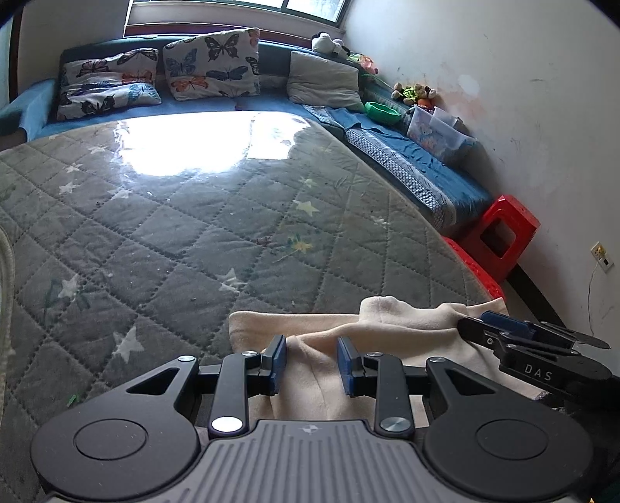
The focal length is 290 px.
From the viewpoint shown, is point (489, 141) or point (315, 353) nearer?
point (315, 353)

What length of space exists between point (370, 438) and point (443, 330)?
176 millimetres

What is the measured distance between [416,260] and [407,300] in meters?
0.065

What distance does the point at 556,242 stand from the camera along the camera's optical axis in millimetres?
1314

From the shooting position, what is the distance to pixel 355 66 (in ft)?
6.203

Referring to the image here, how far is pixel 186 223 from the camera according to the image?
0.774 feet

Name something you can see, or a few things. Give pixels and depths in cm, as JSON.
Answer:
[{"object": "quilted table", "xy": [193, 232], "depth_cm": 23.1}]

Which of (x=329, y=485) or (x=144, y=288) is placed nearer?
(x=329, y=485)

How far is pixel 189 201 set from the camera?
0.256m

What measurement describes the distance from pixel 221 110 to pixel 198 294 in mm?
1438

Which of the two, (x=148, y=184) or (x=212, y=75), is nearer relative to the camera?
(x=148, y=184)

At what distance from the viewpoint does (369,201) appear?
352 millimetres

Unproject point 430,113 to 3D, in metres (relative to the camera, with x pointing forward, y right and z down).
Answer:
(1.622, 0.802, -1.073)

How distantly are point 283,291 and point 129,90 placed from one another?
5.134 ft

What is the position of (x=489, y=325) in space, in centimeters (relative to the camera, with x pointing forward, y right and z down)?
(19.3, 14.0, 4.2)

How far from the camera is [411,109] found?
67.93 inches

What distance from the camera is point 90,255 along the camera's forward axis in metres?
0.181

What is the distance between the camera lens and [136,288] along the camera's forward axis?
17.9 cm
